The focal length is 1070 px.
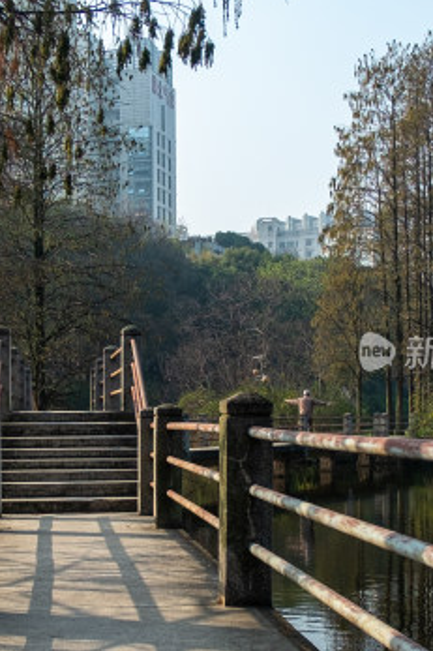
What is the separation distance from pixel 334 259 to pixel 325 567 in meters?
23.2

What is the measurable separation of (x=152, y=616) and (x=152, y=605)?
0.29 m

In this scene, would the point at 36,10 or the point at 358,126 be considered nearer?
the point at 36,10

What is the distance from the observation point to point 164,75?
12.0 ft

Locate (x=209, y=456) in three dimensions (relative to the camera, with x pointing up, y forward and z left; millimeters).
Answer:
(-2283, 18615, 137)

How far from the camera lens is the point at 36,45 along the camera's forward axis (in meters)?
3.88

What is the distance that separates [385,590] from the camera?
410 inches

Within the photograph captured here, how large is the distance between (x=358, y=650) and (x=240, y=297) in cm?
4376

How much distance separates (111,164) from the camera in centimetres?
2354

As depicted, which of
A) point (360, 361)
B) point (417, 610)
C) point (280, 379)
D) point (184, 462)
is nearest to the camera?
point (184, 462)

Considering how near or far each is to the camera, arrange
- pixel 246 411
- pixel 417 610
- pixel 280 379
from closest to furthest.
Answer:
pixel 246 411
pixel 417 610
pixel 280 379

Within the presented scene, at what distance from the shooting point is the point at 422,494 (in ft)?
70.4

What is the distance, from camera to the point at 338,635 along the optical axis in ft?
28.0

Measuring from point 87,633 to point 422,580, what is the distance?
699 cm

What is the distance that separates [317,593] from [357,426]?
87.6 feet

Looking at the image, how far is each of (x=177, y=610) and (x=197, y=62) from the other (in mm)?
2712

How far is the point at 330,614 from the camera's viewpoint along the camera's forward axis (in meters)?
9.46

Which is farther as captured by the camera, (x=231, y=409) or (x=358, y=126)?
(x=358, y=126)

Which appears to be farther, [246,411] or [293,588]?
[293,588]

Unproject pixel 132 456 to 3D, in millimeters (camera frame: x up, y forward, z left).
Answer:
(-1572, 12773, 1013)

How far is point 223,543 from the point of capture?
5140 millimetres

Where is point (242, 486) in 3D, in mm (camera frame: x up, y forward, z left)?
(-742, 4933, -119)

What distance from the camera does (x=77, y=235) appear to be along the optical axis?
23.1m
